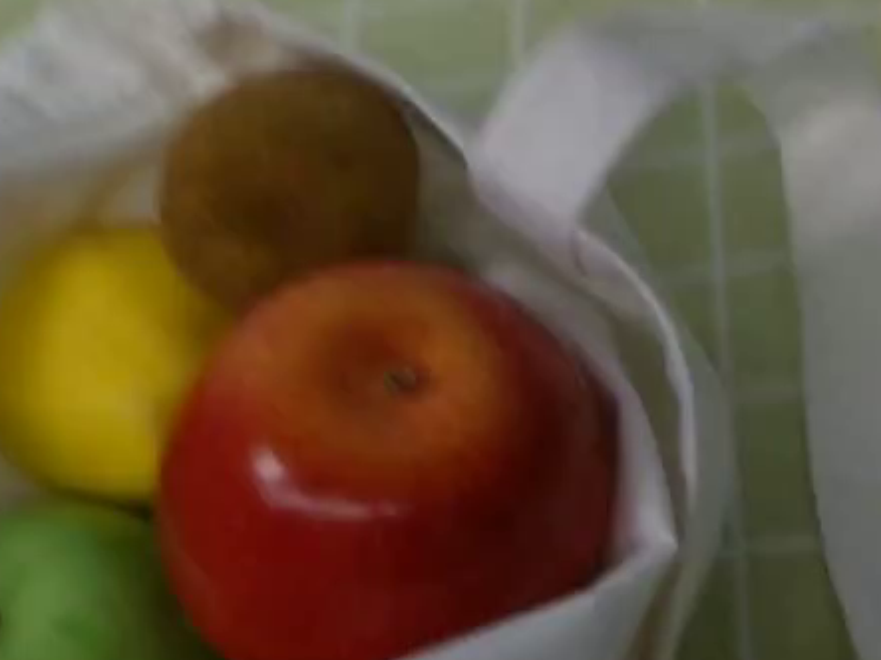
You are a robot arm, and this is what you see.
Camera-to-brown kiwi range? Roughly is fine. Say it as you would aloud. Thirty-two centimetres.
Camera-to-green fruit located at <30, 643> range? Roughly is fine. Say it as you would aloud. Thirty-two centimetres.
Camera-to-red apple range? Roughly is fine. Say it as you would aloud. Twenty-eight centimetres.
